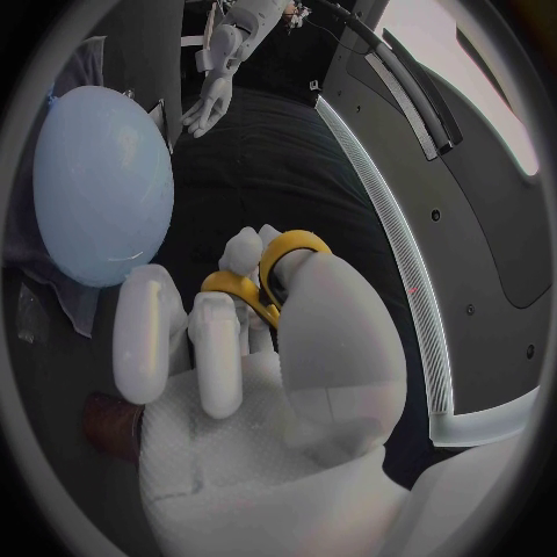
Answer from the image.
1. At what distance from the camera does the surface at (299, 211) appear? Use cm. Round it. Say it as you would aloud.
Ninety-six centimetres
2. between the surface at (351, 205) and the surface at (317, 117) which is further from camera
The surface at (317, 117)
3. between the surface at (231, 131) and the surface at (335, 171) which is further from camera
The surface at (335, 171)
4. Say how far the surface at (339, 152) is from the surface at (299, 211). Use cm. Round it. Say it as you would aloud.
One hundred twenty-six centimetres
5. I need to know: is the surface at (339, 152) over 100 centimetres from the camera? (yes/no)
Yes
